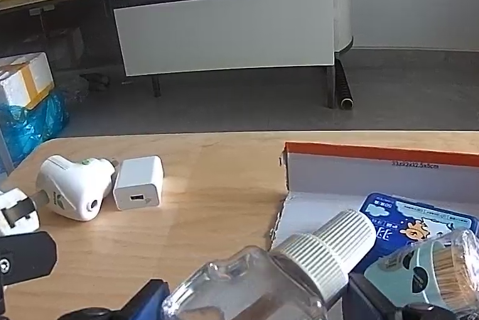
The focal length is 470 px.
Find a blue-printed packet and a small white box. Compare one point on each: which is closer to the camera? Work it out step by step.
Blue-printed packet: pixel (402, 222), depth ≈ 30.6 cm
Small white box: pixel (140, 176), depth ≈ 40.6 cm
Compare the depths: 30.6 < 40.6
Answer: blue-printed packet
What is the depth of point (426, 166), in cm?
35.5
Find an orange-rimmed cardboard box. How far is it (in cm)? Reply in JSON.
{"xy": [329, 179], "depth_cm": 38.3}
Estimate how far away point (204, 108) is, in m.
1.452
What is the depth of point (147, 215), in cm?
39.8
